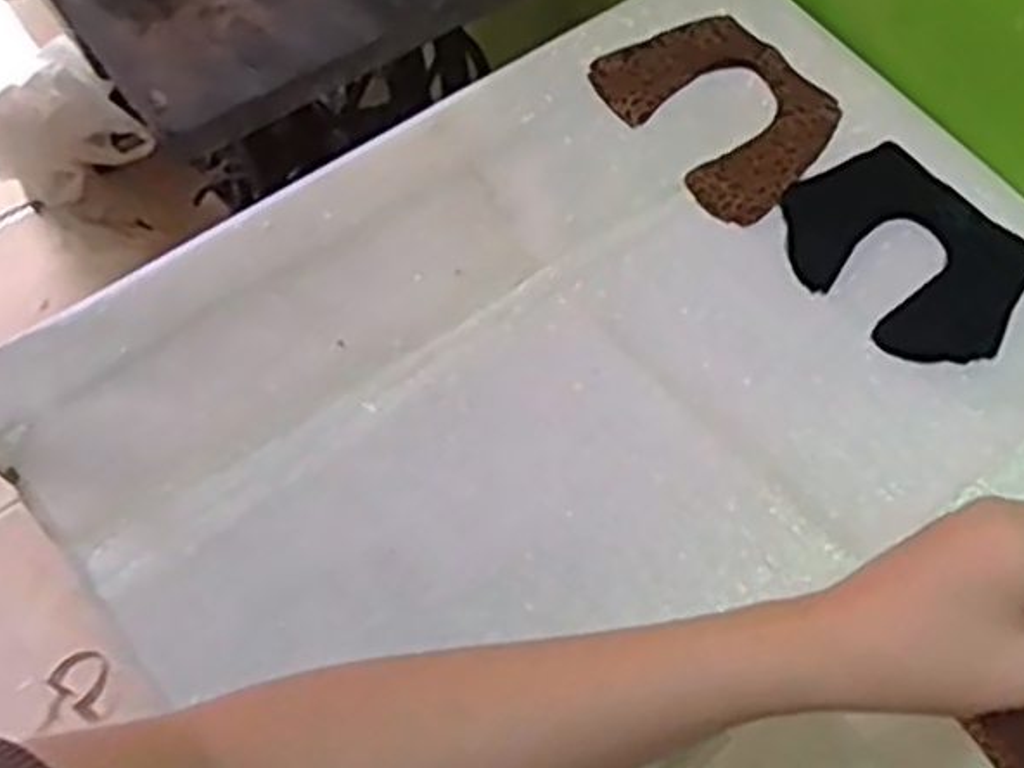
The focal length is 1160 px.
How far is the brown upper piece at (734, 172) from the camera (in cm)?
80.5
